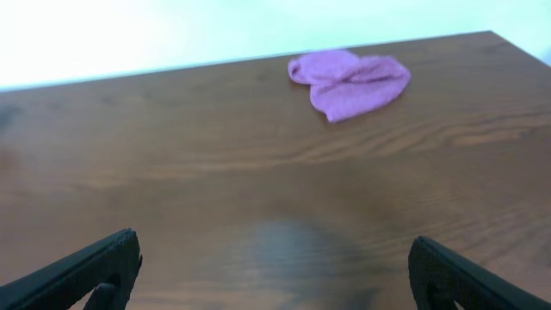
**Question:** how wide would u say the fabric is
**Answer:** Roughly 17.1 centimetres

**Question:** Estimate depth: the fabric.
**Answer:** Roughly 52.1 centimetres

